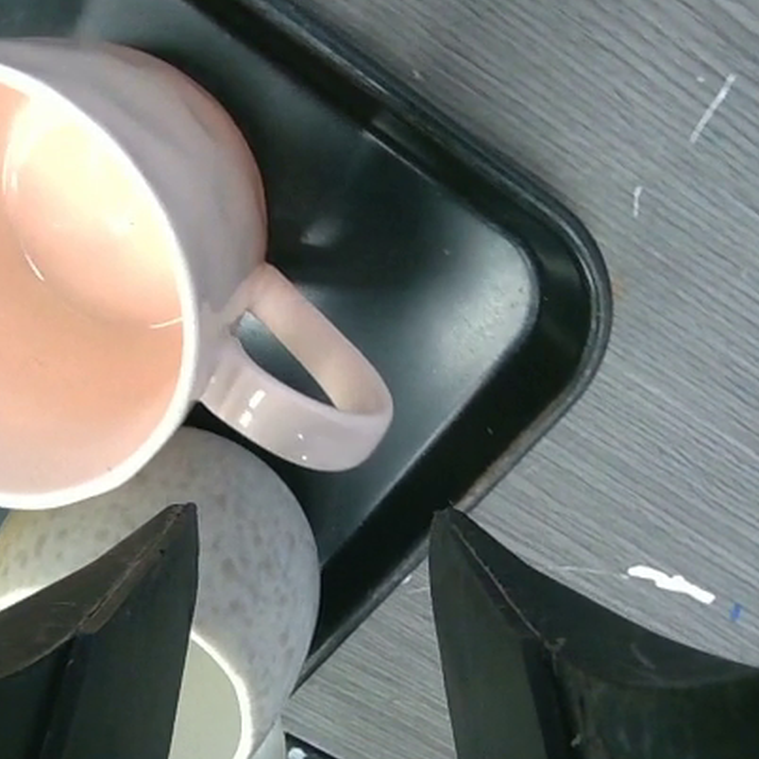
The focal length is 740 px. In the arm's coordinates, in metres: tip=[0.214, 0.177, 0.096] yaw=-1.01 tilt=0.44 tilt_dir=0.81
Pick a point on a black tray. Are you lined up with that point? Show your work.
Black tray: at (435, 252)
Spot straight below the gripper: (347, 365)
Offset right in the image ≈ 0.024 m
Offset up in the image ≈ 0.036 m
Image right, in the arm's axes = (cos(yaw), sin(yaw)) = (cos(-1.01), sin(-1.01)) = (0.532, -0.847)
Image up, in the arm's axes = (-sin(yaw), cos(yaw)) = (0.847, 0.532)
Move = offset right × image right + offset up × image up = 0.024 × (0.532, -0.847) + 0.036 × (0.847, 0.532) = (0.043, -0.001) m
Target = tip + move = (0.214, 0.177) + (0.043, -0.001) = (0.257, 0.176) m
Distance to move = √(0.043² + (-0.001)²) = 0.043 m
Lined up (within 0.02 m)? 0.043 ≥ 0.02, so no
